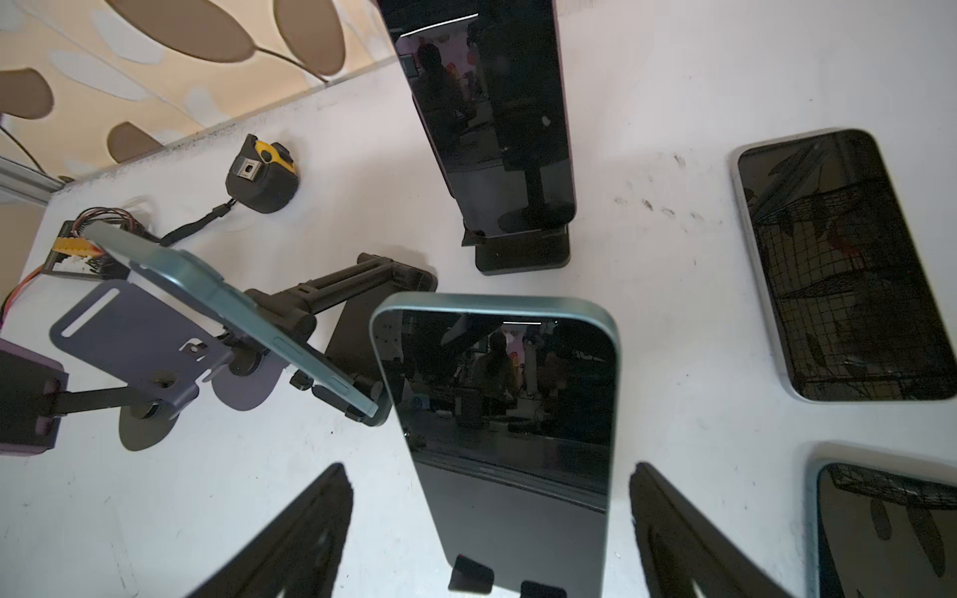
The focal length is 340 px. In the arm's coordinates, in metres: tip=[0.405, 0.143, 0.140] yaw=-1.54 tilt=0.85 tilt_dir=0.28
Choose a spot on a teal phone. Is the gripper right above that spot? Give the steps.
Teal phone: pixel (508, 414)
Going straight down, the gripper lands at: (502, 472)
Offset right in the picture ≈ 0.006 m
Offset up in the picture ≈ 0.016 m
Picture right, in the arm's axes = (cos(yaw), sin(yaw)) = (cos(-1.54), sin(-1.54)) = (0.031, -1.000)
Picture up, in the arm's axes = (-sin(yaw), cos(yaw)) = (1.000, 0.031)
Move = offset right × picture right + offset up × picture up = 0.006 × (0.031, -1.000) + 0.016 × (1.000, 0.031) = (0.016, -0.006) m
Target = tip + move = (0.405, 0.143) + (0.016, -0.006) = (0.421, 0.137) m
Length of the move = √(0.016² + (-0.006)²) = 0.017 m
Lined up (within 0.02 m)? 0.017 < 0.02, so yes
